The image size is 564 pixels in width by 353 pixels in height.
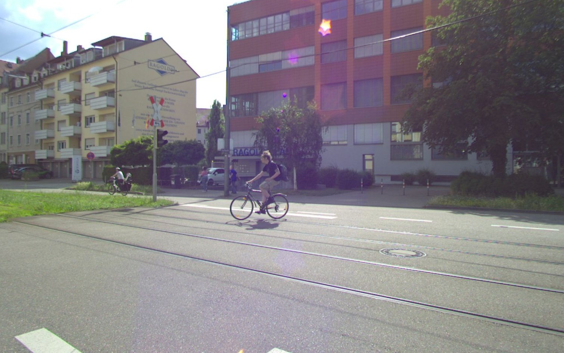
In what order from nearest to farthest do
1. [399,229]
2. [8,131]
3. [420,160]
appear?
[399,229] < [420,160] < [8,131]

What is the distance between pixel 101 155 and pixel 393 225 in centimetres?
4173

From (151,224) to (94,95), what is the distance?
142 feet

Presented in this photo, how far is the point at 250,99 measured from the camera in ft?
144

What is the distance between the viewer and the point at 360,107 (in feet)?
124

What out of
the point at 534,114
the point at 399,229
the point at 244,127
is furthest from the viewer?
the point at 244,127

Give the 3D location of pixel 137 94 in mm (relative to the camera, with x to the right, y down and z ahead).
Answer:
(-17813, -9790, 45468)

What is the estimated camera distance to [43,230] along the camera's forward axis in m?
8.98

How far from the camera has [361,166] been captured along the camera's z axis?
37759 millimetres

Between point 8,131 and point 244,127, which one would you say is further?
point 8,131

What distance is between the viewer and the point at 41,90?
5477 cm

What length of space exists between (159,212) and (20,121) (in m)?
61.9

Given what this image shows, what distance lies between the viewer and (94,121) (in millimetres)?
46366

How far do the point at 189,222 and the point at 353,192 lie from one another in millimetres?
17119

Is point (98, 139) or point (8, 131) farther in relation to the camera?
point (8, 131)

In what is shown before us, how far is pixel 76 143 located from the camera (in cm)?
5128

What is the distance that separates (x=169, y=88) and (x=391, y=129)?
2950cm

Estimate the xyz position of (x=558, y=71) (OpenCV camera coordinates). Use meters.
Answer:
(13.65, -5.05, 19.17)

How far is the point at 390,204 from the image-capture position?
58.3ft

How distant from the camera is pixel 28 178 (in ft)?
145

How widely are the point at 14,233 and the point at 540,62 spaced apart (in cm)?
2181

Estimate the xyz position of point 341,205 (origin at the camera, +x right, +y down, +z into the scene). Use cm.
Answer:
(268, 127, 1721)

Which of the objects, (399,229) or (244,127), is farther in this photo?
(244,127)
